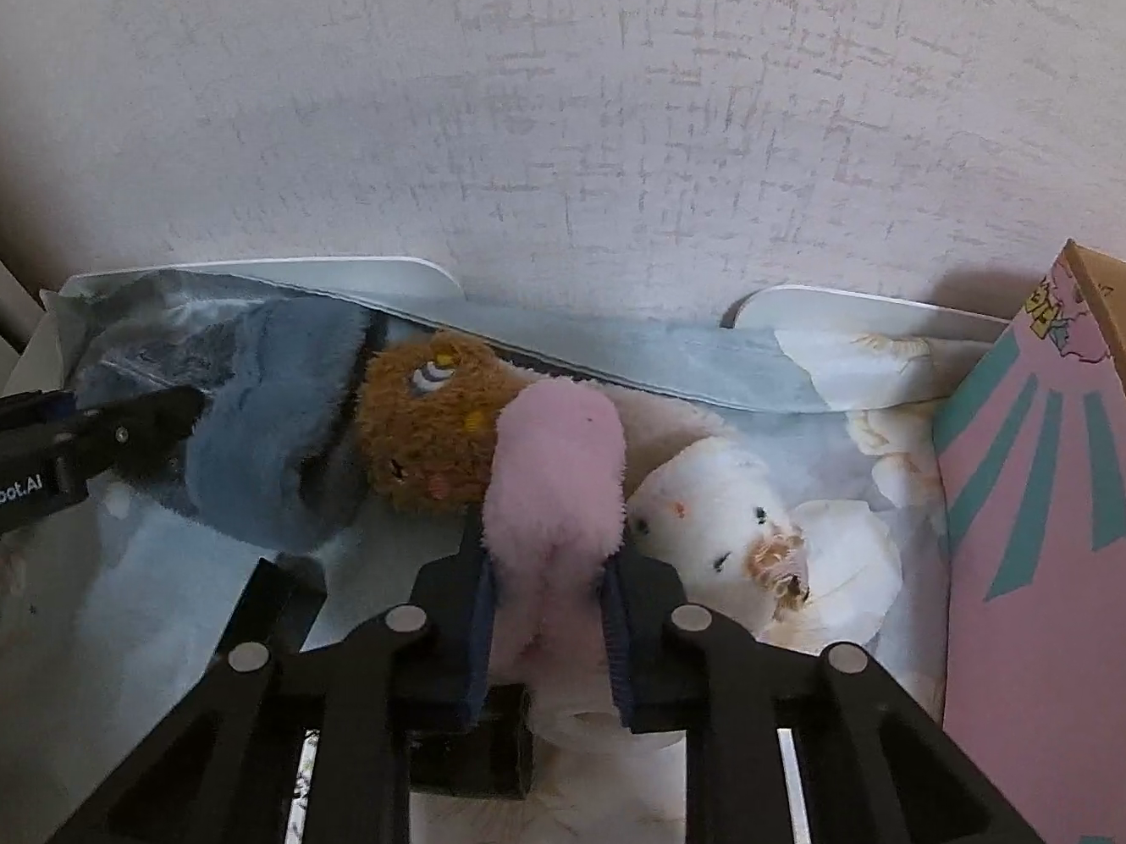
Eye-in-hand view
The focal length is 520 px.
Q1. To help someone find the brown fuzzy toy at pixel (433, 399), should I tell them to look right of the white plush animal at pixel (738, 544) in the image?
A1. no

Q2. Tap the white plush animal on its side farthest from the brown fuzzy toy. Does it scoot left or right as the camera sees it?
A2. left

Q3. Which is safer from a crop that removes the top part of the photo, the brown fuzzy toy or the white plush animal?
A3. the white plush animal

